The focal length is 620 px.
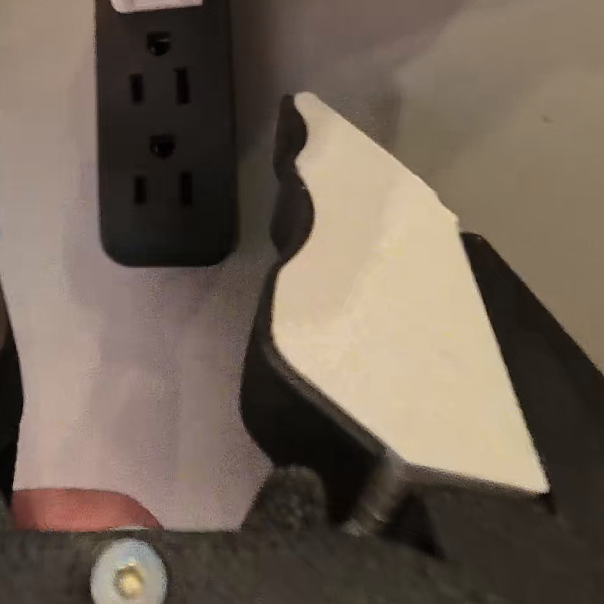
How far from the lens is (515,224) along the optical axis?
193mm

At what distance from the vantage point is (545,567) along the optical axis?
0.068 metres

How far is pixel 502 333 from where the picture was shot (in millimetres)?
86

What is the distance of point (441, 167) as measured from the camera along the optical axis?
0.623 ft

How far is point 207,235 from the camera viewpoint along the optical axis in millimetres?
162

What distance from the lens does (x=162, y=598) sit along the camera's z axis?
0.054 m

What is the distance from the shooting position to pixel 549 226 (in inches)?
7.59

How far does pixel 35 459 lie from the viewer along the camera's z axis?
197 millimetres

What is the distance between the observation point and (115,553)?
0.055 m
